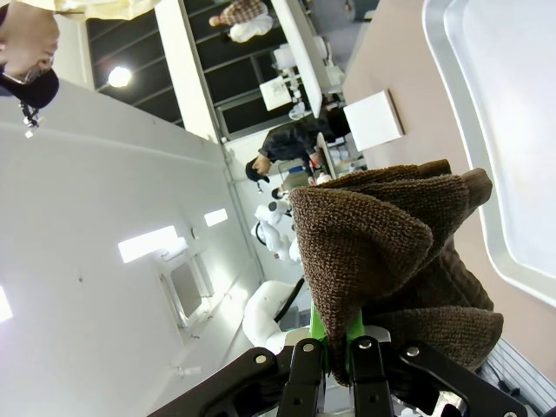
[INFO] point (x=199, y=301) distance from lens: 335 centimetres
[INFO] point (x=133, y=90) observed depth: 576 centimetres
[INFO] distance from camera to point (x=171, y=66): 599 centimetres
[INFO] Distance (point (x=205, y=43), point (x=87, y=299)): 626 centimetres
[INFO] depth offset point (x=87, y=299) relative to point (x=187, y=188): -224 centimetres
